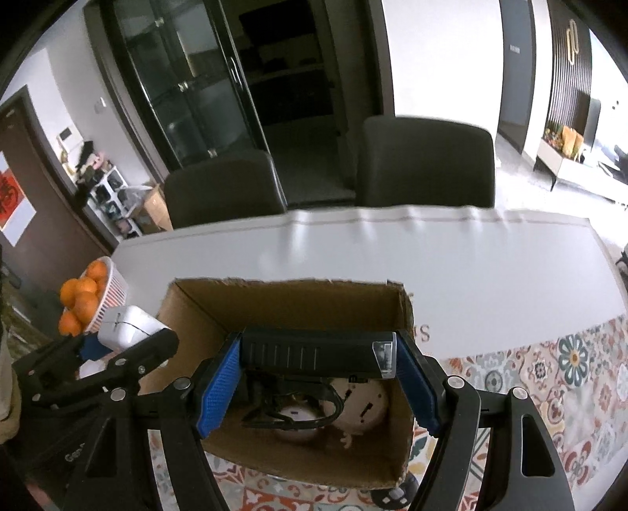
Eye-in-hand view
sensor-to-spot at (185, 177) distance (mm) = 526
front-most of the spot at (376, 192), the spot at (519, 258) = spot at (519, 258)
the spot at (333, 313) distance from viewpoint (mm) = 225
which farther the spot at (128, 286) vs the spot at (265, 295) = spot at (128, 286)
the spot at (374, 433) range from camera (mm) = 206
